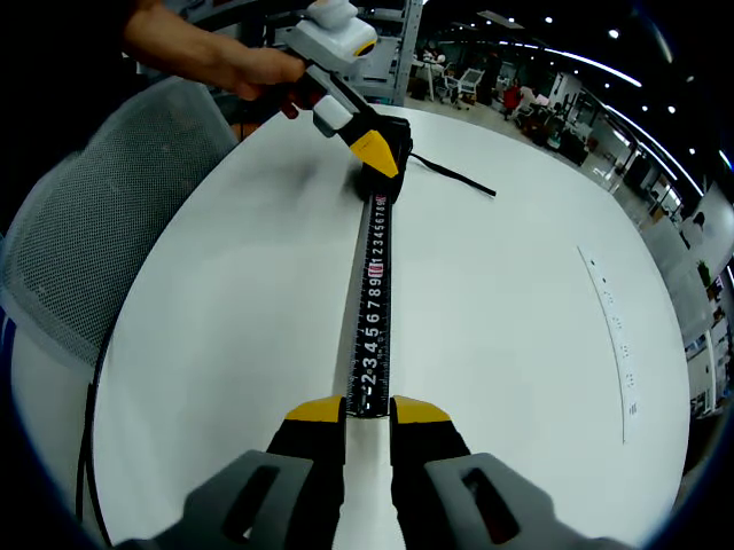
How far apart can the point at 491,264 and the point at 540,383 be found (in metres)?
0.13

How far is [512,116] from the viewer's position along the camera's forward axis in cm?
315.9

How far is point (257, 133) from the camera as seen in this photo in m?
0.36

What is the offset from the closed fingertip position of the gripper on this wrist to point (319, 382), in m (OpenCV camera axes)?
(-0.041, 0.006, 0.027)

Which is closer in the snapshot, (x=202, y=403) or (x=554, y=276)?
(x=202, y=403)

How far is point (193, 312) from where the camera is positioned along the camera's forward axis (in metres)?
0.16

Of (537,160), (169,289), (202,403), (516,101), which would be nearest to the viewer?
(202,403)

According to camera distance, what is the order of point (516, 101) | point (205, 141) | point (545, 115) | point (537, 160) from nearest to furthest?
point (205, 141)
point (537, 160)
point (545, 115)
point (516, 101)

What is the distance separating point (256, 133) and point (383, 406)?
48.7 cm

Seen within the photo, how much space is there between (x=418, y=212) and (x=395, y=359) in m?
0.17

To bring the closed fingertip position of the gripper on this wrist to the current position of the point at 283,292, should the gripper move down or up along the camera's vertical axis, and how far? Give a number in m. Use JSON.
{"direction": "up", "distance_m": 0.054}

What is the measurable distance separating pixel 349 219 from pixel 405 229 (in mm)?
58

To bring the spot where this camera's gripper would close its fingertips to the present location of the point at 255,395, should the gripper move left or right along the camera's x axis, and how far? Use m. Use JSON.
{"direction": "left", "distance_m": 0.085}

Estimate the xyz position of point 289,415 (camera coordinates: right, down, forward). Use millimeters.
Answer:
(-33, 52, 80)

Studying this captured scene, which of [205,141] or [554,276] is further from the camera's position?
[205,141]

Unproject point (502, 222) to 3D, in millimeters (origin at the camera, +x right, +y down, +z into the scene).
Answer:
(166, -77, 273)

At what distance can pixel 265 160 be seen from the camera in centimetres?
29.9

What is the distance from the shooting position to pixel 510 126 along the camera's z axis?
3.00m

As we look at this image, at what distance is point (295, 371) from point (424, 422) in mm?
105

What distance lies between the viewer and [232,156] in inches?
12.18

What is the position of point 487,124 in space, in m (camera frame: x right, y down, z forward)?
(1.700, -2.350, 2.744)

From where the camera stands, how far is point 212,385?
0.14 meters

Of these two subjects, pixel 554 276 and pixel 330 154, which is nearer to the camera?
pixel 554 276

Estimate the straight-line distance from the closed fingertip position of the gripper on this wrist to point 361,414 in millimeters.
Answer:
17

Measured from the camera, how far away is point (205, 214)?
0.23 m

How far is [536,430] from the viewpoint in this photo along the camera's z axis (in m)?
0.14

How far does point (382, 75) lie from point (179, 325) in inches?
51.23
